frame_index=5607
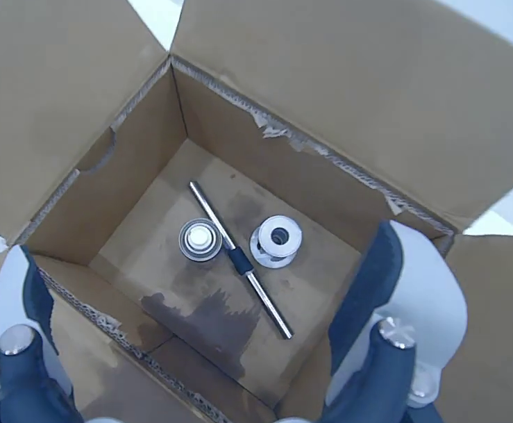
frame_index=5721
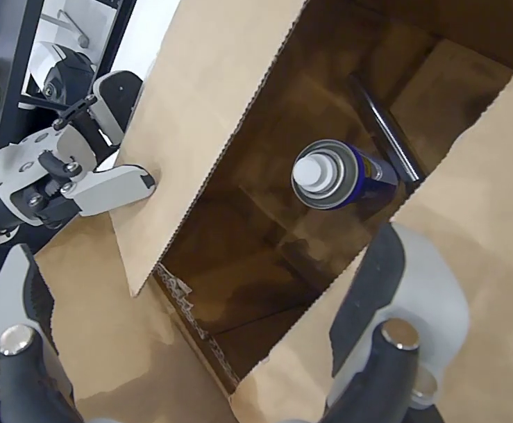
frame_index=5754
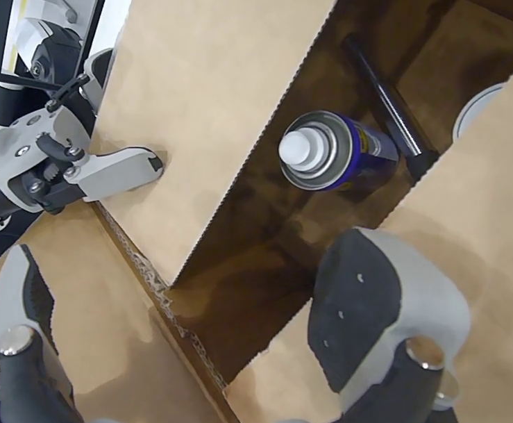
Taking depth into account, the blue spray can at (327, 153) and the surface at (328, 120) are 19 millimetres apart.
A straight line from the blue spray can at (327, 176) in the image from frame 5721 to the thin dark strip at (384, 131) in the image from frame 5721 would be 113 millimetres long.
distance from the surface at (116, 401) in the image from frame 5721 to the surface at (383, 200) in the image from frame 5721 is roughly 239 millimetres
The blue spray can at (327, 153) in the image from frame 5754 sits 170 millimetres from the camera.
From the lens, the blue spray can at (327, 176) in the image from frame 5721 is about 195 millimetres away.
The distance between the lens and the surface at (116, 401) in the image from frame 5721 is 186 millimetres.
